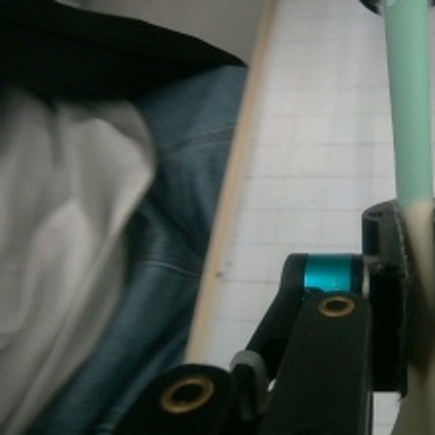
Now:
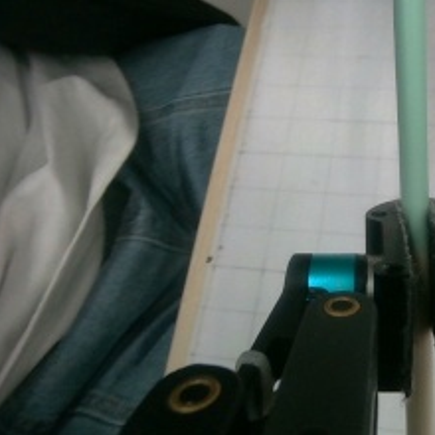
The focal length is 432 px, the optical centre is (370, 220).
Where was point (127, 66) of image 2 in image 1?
[144, 108]
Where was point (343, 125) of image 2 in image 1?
[337, 148]
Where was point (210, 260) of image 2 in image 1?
[220, 275]
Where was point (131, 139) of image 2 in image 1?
[148, 173]
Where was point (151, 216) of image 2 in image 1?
[167, 243]
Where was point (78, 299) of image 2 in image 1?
[100, 322]
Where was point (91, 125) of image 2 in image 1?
[112, 161]
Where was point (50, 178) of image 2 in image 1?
[76, 211]
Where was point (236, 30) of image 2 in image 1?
[241, 70]
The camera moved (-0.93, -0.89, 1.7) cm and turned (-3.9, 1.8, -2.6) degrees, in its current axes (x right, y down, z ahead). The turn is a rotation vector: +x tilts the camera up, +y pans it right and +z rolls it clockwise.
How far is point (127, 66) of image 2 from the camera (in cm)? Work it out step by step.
Same point in image 1: (144, 108)
Lens distortion: small
With the camera's turn undone = (144, 108) rotated by (3.9, -1.8, 2.6) degrees = (128, 63)
Shift in y = 63 − 66 = -3 px, too small to triangulate
Depth ≈ 33.1 cm
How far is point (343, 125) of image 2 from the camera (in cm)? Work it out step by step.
Same point in image 1: (337, 148)
Lens distortion: small
With the camera's turn undone = (337, 148) rotated by (3.9, -1.8, 2.6) degrees = (327, 115)
Shift in x = 327 − 343 = -16 px
Pixels from centre = 327 − 370 = -43 px
Depth = (focal length × move right − pixels from centre × move ahead) ÷ shift = (432 × (-0.93) − (-43) × 1.7) ÷ (-16) = (-401.76 − (-73.1)) ÷ (-16) = -328.66 ÷ (-16) = 20.5 cm
